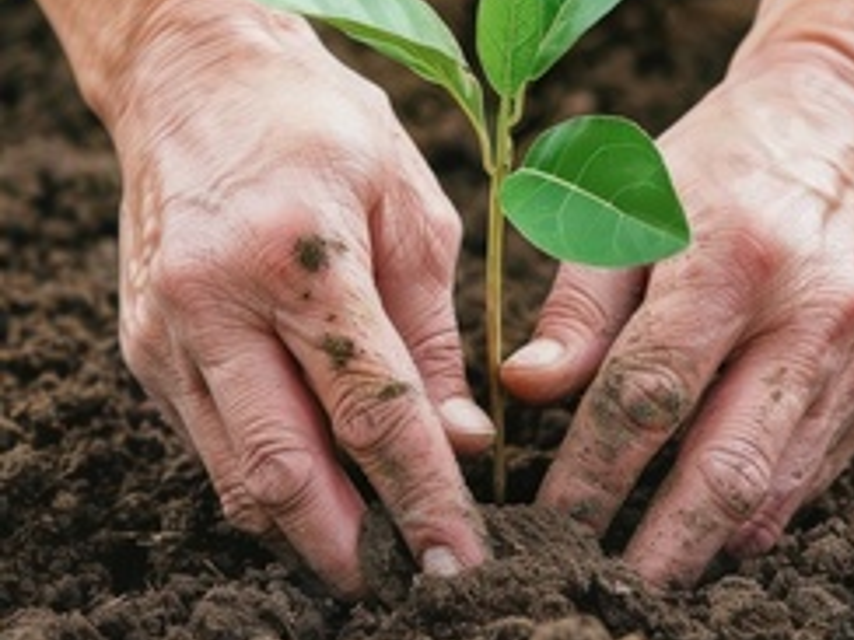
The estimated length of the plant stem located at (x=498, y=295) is 4.2 inches.
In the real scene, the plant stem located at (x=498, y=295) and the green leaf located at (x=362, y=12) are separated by 3.5 inches, point to point.
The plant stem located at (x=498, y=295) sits 35.8 inches from the camera.
